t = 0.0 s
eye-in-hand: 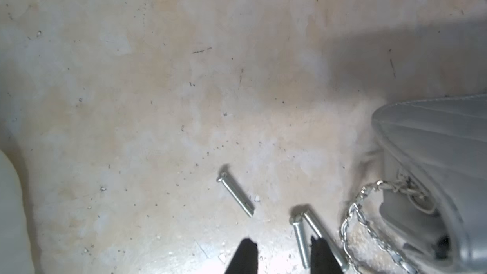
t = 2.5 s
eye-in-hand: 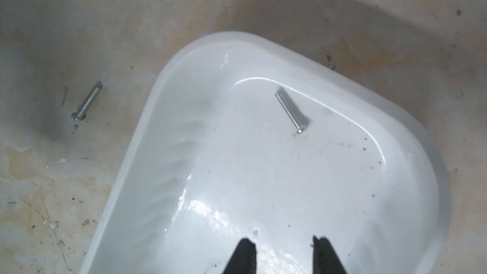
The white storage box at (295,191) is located 10.2 cm from the end effector's fingertips.
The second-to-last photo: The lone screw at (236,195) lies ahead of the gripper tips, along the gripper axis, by 6.6 cm.
